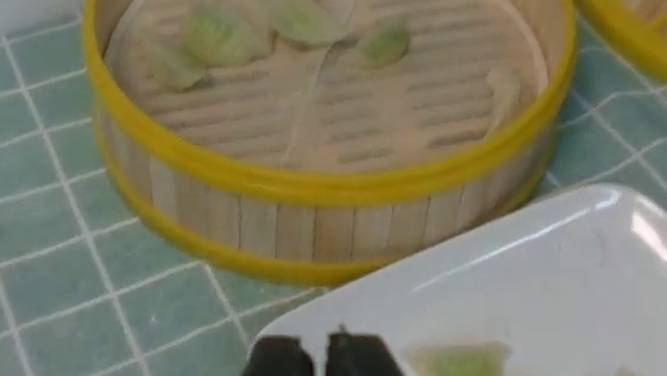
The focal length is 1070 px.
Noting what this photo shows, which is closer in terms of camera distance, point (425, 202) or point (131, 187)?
point (425, 202)

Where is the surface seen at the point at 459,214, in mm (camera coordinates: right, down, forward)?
(60, 13, 515)

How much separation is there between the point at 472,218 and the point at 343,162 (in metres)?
0.07

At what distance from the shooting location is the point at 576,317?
51.3 cm

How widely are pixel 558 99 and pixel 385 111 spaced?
9.0cm

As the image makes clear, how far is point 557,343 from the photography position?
0.50 m

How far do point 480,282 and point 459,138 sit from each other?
0.262 ft

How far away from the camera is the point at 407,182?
482 millimetres

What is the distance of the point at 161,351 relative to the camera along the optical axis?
488mm

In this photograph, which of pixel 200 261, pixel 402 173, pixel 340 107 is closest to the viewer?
pixel 402 173

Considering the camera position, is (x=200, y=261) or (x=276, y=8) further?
(x=276, y=8)

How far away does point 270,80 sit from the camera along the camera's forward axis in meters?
0.57

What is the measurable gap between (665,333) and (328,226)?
16.6 centimetres

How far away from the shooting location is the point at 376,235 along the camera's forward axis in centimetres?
49.9

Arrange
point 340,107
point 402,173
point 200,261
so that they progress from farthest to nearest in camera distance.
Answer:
point 340,107 > point 200,261 > point 402,173

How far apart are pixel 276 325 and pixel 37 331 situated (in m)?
0.11

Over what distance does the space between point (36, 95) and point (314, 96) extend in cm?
15.7

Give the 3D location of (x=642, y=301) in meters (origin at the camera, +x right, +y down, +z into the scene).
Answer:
(0.147, 0.054, 0.520)

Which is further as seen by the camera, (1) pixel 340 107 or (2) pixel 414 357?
(1) pixel 340 107

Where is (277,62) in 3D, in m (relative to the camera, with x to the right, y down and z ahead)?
(-0.030, -0.068, 0.581)

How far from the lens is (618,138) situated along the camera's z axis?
597 millimetres

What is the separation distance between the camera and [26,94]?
59.1 cm

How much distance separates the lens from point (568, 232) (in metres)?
0.54
